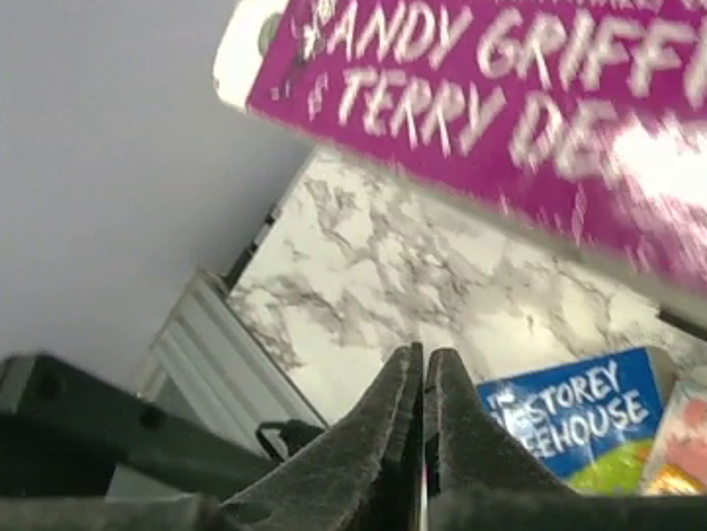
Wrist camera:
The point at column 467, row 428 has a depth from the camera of 3.9 inches.
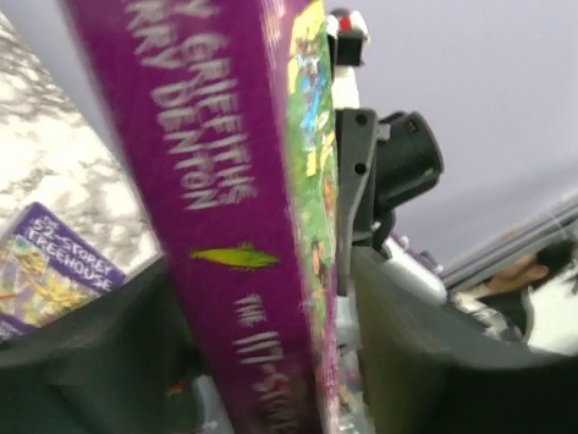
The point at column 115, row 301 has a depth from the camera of 3.9 inches.
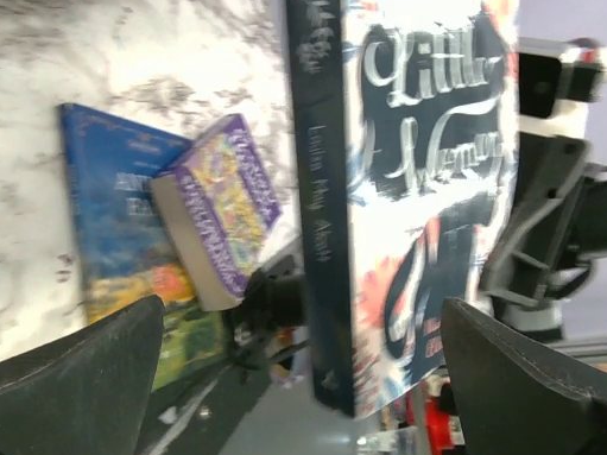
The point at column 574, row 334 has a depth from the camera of 29.7 inches.
